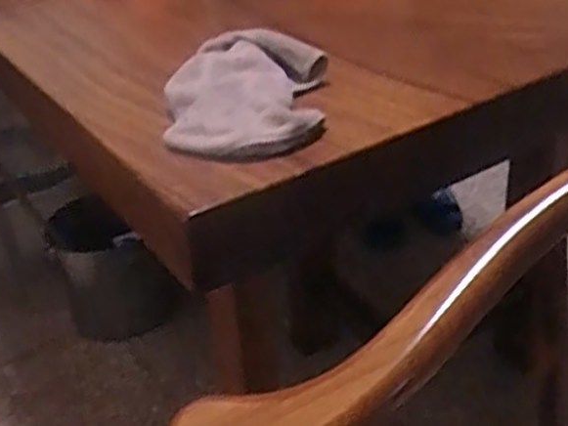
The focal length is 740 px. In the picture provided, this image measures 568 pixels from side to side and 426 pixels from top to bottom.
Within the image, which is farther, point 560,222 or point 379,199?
point 379,199

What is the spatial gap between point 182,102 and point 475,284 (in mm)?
263

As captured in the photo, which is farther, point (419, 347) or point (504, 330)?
point (504, 330)

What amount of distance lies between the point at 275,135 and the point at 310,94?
97 millimetres

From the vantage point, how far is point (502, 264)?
19.29 inches

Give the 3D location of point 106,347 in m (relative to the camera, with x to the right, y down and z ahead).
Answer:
(-0.421, 0.318, 1.746)

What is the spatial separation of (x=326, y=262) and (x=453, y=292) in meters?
0.765

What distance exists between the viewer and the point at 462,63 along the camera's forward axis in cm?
65.7

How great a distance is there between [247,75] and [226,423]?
27.2cm

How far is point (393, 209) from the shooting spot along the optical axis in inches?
47.81

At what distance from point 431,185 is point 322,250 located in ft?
0.676

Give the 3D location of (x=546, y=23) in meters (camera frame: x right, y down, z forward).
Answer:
(0.268, -0.193, 0.762)

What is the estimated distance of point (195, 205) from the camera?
1.598ft

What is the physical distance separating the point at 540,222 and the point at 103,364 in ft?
4.435

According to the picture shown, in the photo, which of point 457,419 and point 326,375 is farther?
point 457,419

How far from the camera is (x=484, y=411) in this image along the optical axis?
4.412 feet

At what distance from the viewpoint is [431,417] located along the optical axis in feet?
4.507

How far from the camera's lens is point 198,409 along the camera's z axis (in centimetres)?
47.3

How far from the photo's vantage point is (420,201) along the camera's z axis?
3.910 feet

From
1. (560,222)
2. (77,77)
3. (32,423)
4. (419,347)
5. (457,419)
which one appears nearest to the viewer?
(419,347)

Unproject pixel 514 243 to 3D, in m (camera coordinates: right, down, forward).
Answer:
(0.152, 0.020, 0.491)

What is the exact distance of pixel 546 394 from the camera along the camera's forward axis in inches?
52.97

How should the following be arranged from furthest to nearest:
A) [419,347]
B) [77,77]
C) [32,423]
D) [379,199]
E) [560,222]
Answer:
[32,423] → [379,199] → [77,77] → [560,222] → [419,347]
